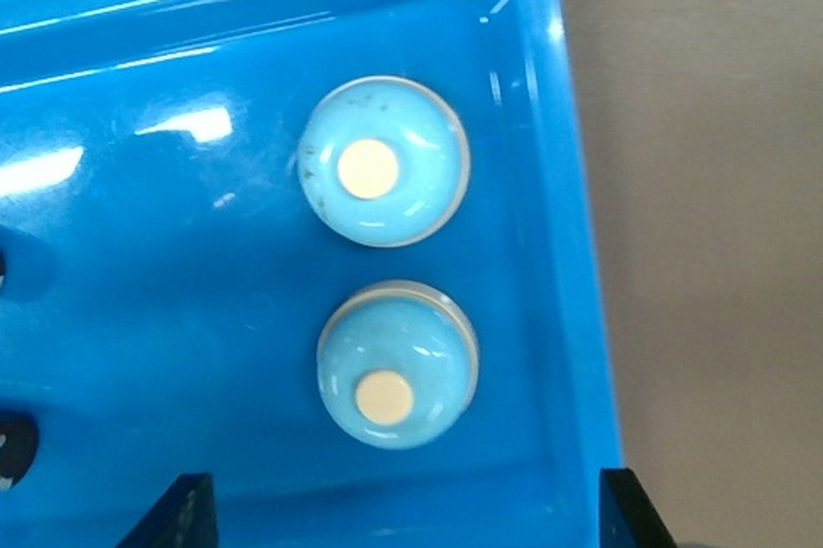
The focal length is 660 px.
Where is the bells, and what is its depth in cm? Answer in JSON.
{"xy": [381, 163], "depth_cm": 21.7}
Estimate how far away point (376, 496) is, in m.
0.285
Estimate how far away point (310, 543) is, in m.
0.286
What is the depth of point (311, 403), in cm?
28.0
